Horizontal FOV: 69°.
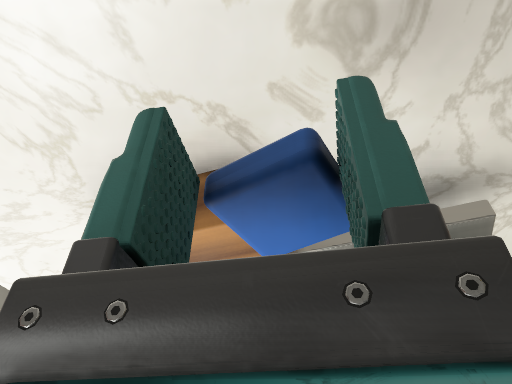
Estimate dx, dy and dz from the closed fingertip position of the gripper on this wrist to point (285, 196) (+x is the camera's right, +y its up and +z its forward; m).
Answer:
(0.010, -0.021, 0.005)

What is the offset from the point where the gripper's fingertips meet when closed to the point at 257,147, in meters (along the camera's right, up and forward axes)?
(0.000, 0.013, 0.144)

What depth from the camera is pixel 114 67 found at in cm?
22.6

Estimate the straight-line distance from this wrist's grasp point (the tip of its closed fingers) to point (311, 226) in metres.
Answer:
0.044

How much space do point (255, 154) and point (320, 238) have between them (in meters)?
0.046

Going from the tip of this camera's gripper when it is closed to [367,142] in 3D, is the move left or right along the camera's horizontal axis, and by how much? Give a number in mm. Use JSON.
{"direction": "right", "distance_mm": 27}

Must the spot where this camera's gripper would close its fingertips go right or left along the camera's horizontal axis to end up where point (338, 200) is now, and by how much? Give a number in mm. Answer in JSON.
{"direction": "right", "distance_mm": 30}

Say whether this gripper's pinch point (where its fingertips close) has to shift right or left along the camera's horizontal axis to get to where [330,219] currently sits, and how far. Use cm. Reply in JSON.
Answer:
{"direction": "right", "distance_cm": 2.8}

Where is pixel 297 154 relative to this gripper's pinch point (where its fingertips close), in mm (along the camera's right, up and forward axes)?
(13, -7, -5)

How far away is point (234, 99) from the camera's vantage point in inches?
9.58

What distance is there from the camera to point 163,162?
11.1 centimetres

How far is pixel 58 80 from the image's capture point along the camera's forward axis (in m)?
0.232

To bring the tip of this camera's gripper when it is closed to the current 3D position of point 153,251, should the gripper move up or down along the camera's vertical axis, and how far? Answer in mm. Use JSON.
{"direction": "down", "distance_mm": 35}

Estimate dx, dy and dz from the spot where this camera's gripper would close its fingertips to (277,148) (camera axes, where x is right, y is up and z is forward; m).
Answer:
(0.007, -0.004, 0.002)

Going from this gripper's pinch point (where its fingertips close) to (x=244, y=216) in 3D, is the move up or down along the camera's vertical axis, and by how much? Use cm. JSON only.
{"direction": "down", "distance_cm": 2.9}

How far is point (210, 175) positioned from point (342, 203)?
52mm

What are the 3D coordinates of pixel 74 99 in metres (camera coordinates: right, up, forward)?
(-0.119, 0.061, 0.242)

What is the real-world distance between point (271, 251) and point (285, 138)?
0.053 m

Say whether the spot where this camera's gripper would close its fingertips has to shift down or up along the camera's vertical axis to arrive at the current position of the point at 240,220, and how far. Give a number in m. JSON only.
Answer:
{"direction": "down", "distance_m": 0.031}

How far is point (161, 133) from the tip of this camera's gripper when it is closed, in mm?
34
